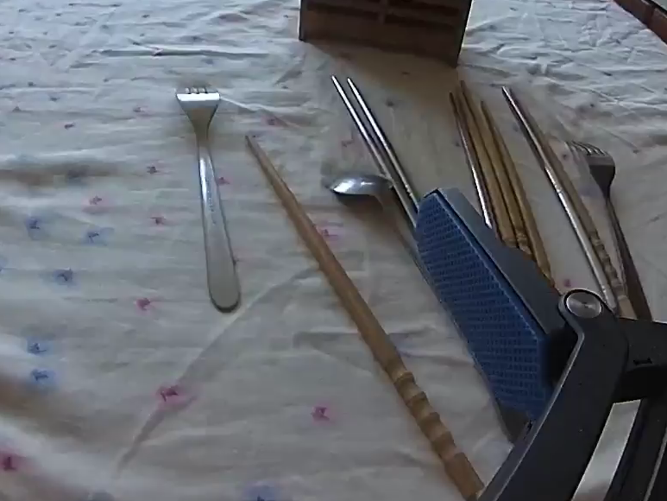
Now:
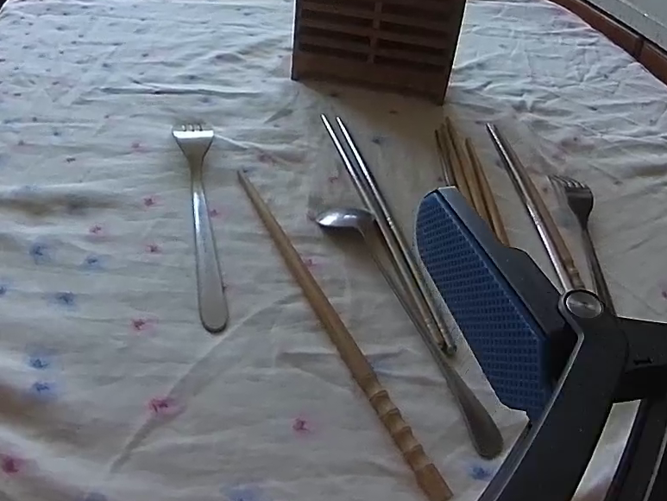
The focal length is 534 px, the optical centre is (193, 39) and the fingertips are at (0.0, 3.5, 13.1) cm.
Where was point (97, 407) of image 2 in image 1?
[100, 397]
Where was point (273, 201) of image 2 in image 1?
[285, 167]
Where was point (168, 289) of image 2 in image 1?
[175, 265]
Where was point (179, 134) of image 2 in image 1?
[183, 97]
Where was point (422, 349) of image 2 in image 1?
[447, 326]
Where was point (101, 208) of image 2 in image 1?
[102, 177]
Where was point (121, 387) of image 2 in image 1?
[126, 374]
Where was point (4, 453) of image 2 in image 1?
[1, 448]
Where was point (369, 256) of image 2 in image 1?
[388, 225]
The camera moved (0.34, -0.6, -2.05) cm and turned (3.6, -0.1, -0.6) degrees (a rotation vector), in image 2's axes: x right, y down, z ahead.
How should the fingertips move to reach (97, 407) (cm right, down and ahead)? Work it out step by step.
Match in image 1: (100, 397)
Lens distortion: too large to triangulate
Depth by eye ≈ 17.7 cm
Right of the camera ≈ -3.9 cm
Down from the camera ≈ 15.0 cm
Offset = (right, down, depth) - fingertips = (-3.9, 15.0, 17.7) - (0.0, 3.5, 13.1) = (-3.9, 11.5, 4.6) cm
Between the fingers? no
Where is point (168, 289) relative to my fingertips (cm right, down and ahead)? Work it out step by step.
Match in image 1: (175, 265)
Lens distortion: too large to triangulate
Depth by eye ≈ 24.4 cm
Right of the camera ≈ -1.2 cm
Down from the camera ≈ 12.4 cm
Offset = (right, down, depth) - fingertips = (-1.2, 12.4, 24.4) - (0.0, 3.5, 13.1) = (-1.2, 8.9, 11.3) cm
Between the fingers? no
